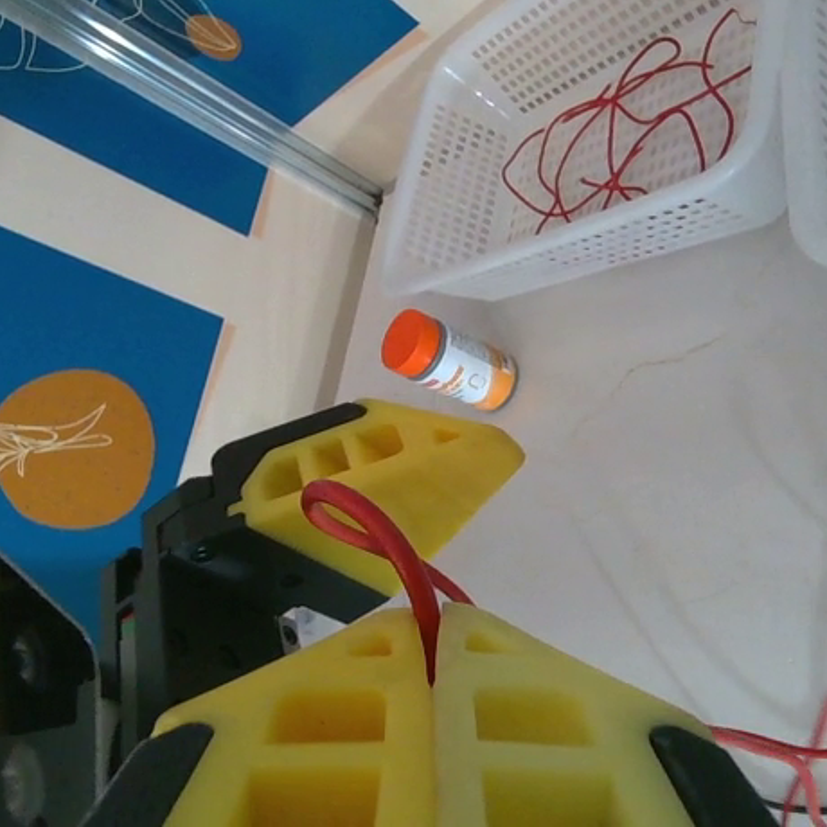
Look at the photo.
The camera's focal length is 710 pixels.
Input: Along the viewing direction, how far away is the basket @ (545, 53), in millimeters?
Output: 620 mm
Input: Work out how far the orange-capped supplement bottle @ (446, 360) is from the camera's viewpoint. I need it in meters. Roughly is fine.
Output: 0.55 m
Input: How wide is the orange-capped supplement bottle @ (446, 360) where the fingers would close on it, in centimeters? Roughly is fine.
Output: 5 cm
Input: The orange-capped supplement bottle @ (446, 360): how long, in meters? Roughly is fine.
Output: 0.12 m
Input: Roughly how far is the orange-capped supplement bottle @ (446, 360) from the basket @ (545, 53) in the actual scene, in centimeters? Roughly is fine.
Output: 30 cm
